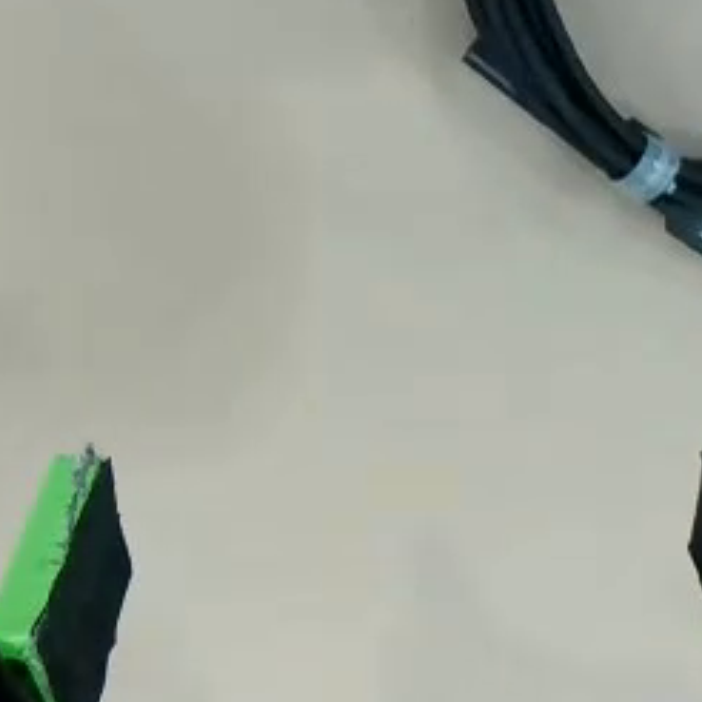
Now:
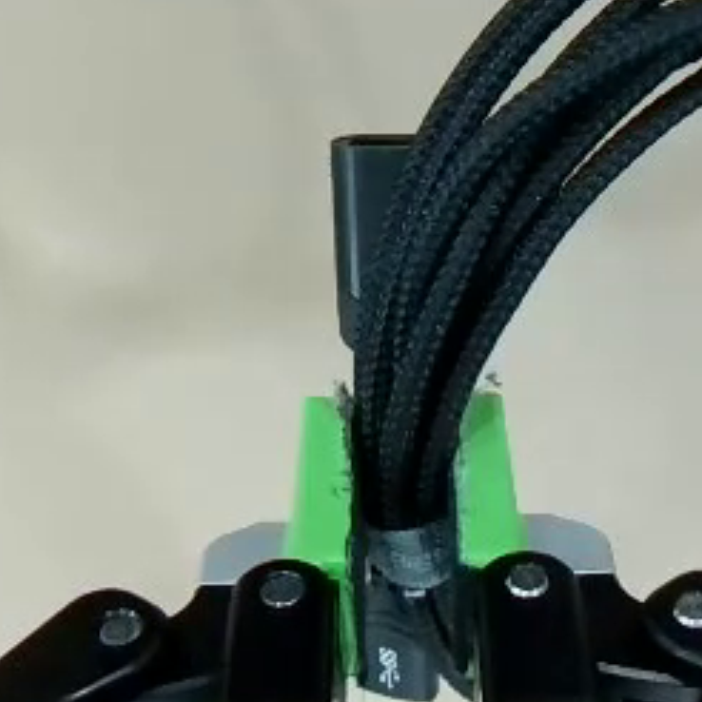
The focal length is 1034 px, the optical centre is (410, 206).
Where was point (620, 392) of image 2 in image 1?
[634, 252]
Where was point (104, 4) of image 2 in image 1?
out of view
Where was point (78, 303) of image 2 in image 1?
out of view
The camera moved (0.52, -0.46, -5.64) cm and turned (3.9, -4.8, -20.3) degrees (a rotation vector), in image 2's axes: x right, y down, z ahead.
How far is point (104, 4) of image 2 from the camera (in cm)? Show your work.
Match in image 1: out of view, so can't triangulate
Depth by eye ≈ 33.0 cm
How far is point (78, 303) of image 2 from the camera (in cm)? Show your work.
Match in image 1: out of view, so can't triangulate
Depth by eye ≈ 33.8 cm
